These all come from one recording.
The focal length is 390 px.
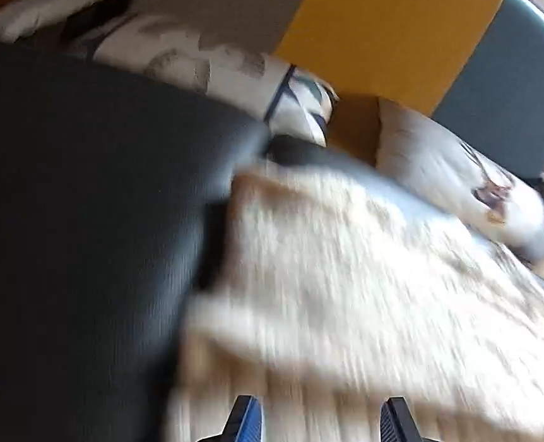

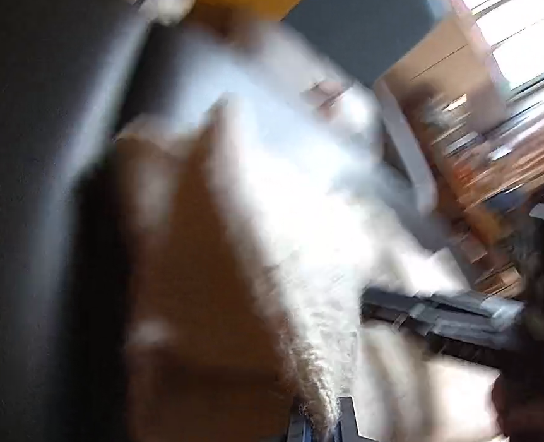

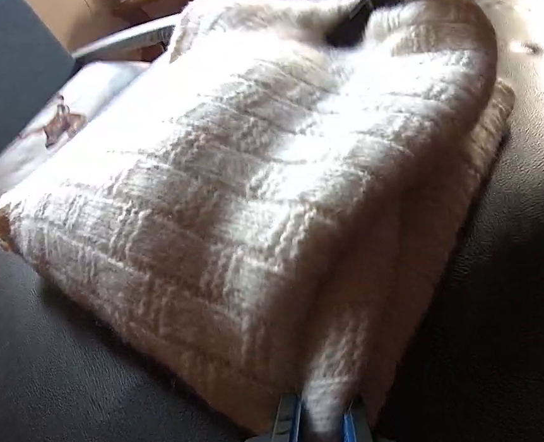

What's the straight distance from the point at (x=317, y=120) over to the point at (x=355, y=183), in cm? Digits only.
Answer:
4.6
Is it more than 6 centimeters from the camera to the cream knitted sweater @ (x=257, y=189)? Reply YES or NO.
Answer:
YES
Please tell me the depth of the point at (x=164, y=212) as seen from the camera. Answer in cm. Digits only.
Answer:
14.6
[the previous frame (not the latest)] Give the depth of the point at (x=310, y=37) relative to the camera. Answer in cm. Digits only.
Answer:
92.8
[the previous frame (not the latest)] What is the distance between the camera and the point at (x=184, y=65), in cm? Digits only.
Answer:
34.6
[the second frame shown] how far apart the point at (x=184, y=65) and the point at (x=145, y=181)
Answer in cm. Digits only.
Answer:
20.1
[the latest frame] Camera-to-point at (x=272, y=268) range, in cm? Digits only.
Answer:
11.8
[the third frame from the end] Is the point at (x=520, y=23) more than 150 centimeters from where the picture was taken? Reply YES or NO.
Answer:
NO
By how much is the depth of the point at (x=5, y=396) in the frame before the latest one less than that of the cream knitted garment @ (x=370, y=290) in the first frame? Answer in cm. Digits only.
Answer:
10.4
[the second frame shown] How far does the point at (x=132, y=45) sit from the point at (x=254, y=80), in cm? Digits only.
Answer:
17.2
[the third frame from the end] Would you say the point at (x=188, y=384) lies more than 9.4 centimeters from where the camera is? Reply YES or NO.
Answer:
YES
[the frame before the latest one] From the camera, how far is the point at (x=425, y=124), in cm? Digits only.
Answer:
135.2
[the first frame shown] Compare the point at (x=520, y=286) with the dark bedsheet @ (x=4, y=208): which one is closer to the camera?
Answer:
dark bedsheet @ (x=4, y=208)
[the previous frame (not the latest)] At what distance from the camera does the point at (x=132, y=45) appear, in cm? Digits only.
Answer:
30.7
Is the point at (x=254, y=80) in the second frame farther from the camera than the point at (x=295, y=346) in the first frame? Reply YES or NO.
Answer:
YES
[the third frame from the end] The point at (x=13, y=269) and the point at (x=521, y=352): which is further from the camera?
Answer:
point at (x=521, y=352)
